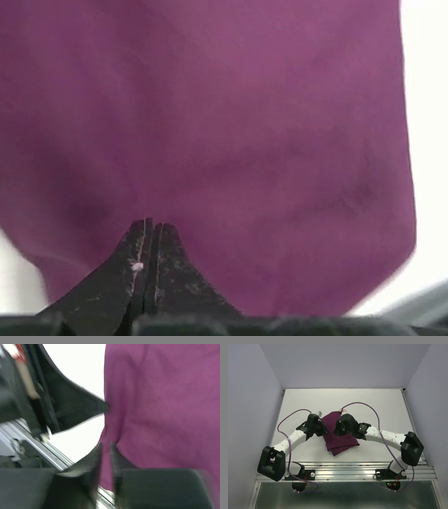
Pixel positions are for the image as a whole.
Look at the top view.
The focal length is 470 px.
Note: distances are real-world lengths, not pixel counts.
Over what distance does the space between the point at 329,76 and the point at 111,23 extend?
0.434 feet

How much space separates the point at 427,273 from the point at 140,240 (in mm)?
412

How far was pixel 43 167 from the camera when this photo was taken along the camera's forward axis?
17.2 cm

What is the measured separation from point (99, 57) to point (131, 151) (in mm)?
41

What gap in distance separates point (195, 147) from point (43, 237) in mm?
77

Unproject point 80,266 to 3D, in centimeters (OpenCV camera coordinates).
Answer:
(-6.2, 4.2, 19.5)

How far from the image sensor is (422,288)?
0.467 meters

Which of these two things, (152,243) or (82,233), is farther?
(82,233)

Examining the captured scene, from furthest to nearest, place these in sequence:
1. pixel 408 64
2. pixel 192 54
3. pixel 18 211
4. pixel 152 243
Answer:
pixel 408 64, pixel 192 54, pixel 18 211, pixel 152 243

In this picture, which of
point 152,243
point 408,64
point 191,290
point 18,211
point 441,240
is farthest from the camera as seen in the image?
point 441,240

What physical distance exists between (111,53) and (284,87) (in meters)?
0.096

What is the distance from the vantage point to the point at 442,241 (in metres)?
0.464

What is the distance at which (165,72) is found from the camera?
0.194 m

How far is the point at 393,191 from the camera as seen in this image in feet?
1.135

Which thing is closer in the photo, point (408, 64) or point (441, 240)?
point (408, 64)

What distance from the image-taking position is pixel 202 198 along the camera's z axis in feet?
0.746

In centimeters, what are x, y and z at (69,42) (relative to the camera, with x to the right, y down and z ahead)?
(-5.5, -4.5, 16.3)

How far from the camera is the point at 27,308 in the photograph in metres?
0.212

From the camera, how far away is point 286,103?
24.4 cm

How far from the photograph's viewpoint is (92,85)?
174 millimetres

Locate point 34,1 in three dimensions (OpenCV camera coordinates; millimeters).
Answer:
(-63, -55, 151)

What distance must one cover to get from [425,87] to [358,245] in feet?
0.424
